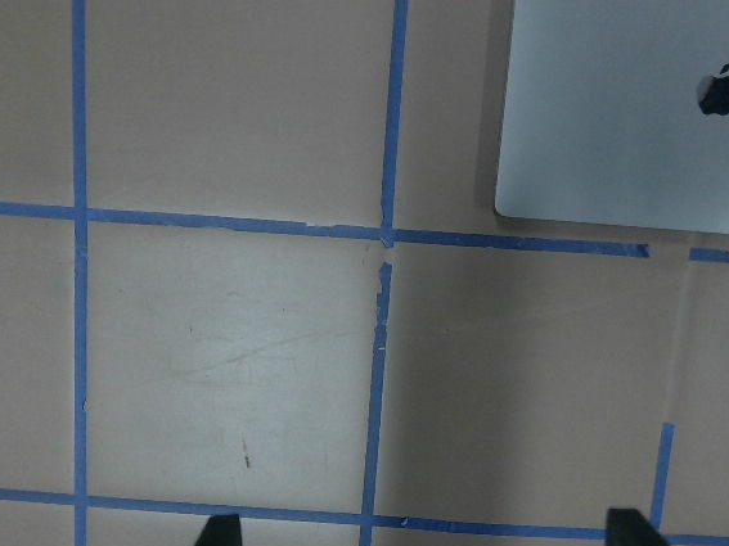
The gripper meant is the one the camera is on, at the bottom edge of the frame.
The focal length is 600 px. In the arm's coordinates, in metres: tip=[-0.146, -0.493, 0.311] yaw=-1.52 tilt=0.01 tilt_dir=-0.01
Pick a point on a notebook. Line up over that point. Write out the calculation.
Notebook: pixel (639, 116)
Where the gripper would land: (392, 340)
Offset right in the picture ≈ 0.190 m
Offset up in the picture ≈ 0.168 m
Picture right, in the arm's axes = (cos(yaw), sin(yaw)) = (cos(-1.52), sin(-1.52)) = (0.051, -0.999)
Picture up, in the arm's axes = (-sin(yaw), cos(yaw)) = (0.999, 0.051)
Move = offset right × picture right + offset up × picture up = 0.190 × (0.051, -0.999) + 0.168 × (0.999, 0.051) = (0.178, -0.181) m
Target = tip + move = (-0.146, -0.493) + (0.178, -0.181) = (0.032, -0.674) m
Length of the move = √(0.178² + (-0.181)²) = 0.254 m
Lined up already (within 0.02 m)? 0.254 ≥ 0.02, so no
